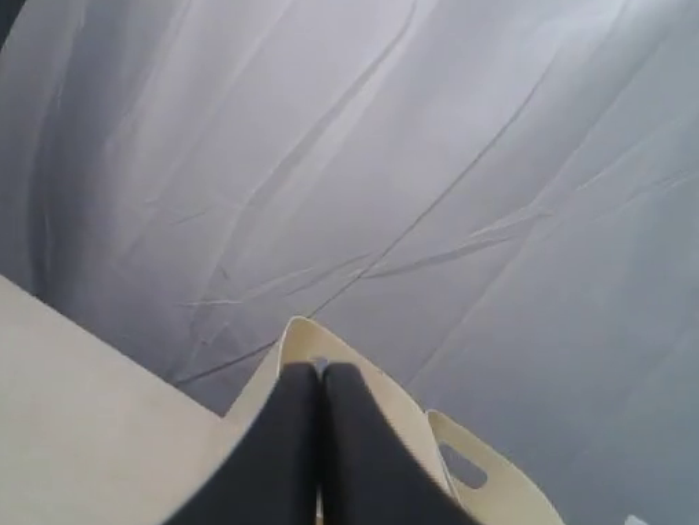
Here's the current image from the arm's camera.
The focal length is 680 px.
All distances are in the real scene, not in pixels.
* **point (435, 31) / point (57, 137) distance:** 49 cm
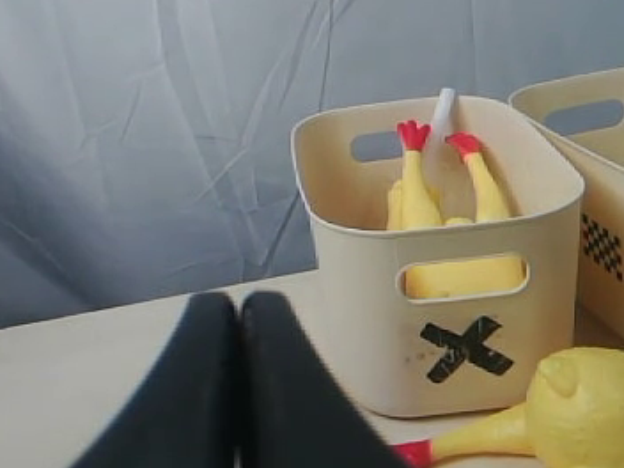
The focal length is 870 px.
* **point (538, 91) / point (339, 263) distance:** 32 cm
